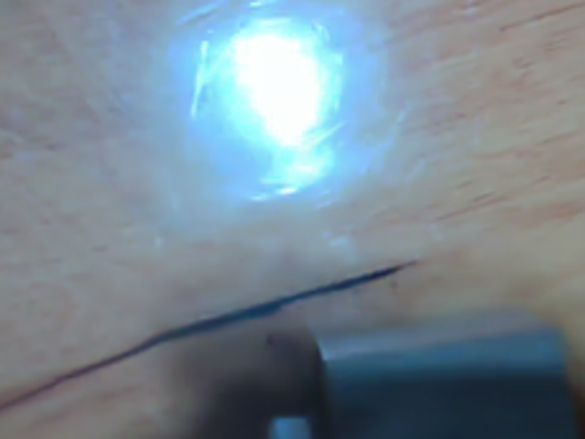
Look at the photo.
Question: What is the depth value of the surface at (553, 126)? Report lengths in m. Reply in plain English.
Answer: Looking through the camera, the surface at (553, 126) is about 0.293m away.

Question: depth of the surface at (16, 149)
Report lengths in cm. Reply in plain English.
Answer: The camera sees the surface at (16, 149) at a depth of 28.8cm.

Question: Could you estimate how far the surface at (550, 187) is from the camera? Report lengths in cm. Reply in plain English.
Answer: The surface at (550, 187) appears at a camera distance of 29.3cm.

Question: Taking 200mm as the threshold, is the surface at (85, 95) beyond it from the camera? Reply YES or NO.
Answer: YES

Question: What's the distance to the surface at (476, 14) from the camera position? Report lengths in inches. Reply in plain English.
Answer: The z-distance from the camera to the surface at (476, 14) is 11.5in.

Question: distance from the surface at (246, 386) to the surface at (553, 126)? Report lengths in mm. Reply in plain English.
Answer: The real-world distance between the surface at (246, 386) and the surface at (553, 126) is approximately 102mm.

